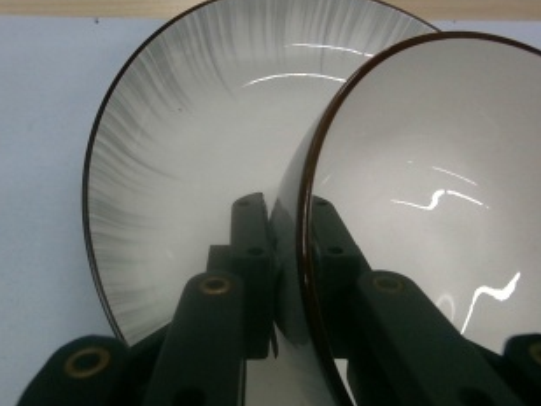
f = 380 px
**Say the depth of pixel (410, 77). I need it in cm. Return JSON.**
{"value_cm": 10}

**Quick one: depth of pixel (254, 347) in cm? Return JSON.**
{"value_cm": 8}

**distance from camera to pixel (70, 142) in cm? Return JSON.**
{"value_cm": 13}

